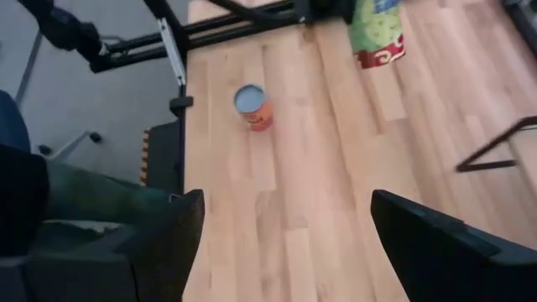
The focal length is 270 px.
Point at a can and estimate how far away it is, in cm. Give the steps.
Location: (252, 104)
Endpoints: (242, 86), (265, 129)
Size in the image = √((265 - 242)² + (129 - 86)²) = 49 px
True size ≈ 9.8 cm
Distance from the camera = focal length · true size / size in the image = 270 · 9.8 / 49 = 54.0 cm
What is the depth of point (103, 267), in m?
0.050
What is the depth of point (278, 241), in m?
0.497
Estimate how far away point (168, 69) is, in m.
1.904
